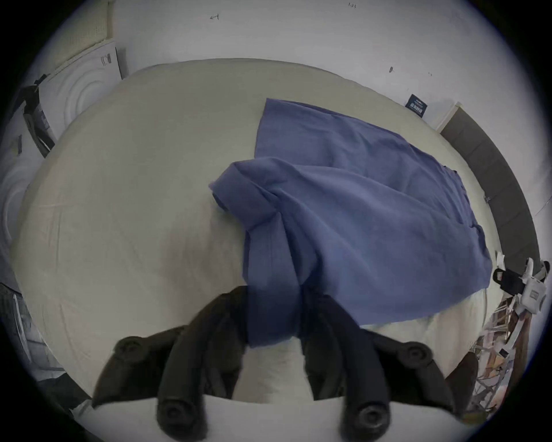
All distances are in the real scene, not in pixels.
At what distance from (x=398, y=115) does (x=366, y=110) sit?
0.944 feet

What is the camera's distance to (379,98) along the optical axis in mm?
512

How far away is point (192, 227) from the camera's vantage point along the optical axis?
0.131 metres

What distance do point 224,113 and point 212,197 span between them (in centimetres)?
15.7

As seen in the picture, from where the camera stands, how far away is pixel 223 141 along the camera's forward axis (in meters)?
0.177

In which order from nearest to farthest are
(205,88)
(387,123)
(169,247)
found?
1. (169,247)
2. (205,88)
3. (387,123)

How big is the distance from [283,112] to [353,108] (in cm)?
24.0

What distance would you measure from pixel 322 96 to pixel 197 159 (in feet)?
1.137

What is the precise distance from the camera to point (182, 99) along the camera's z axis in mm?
224

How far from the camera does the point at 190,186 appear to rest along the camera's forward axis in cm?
14.6

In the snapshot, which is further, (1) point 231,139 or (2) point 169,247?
(1) point 231,139

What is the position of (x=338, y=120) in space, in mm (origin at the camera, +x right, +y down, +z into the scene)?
(102, -165, 222)

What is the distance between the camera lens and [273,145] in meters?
0.187

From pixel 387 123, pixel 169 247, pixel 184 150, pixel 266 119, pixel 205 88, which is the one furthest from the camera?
pixel 387 123

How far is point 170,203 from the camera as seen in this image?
13.6cm

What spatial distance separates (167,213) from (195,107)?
205 millimetres

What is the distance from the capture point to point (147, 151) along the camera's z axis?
156 millimetres

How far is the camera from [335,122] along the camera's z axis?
220 mm

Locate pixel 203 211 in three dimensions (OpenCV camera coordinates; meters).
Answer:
(-0.065, -0.009, 0.138)

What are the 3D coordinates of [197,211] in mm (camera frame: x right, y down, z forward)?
(-72, -9, 138)

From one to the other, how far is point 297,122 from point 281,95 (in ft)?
0.410

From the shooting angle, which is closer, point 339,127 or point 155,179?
point 155,179
